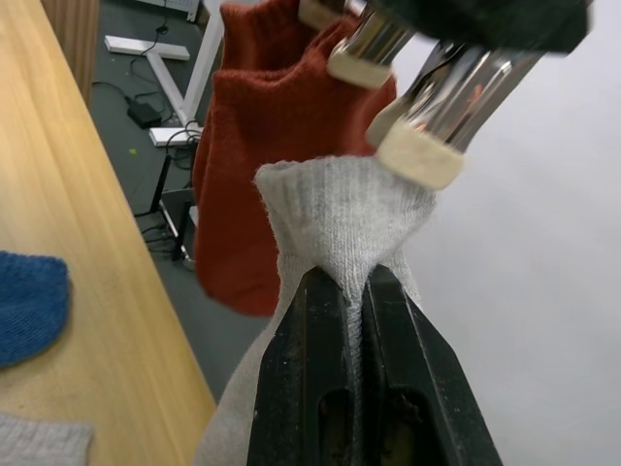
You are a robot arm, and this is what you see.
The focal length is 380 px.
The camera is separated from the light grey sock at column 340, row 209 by 8 centimetres.
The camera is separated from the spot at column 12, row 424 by 16 centimetres.
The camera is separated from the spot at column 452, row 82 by 8 centimetres.
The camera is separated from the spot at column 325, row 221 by 8 centimetres.
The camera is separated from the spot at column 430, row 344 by 7 centimetres.
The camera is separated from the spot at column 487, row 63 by 8 centimetres.
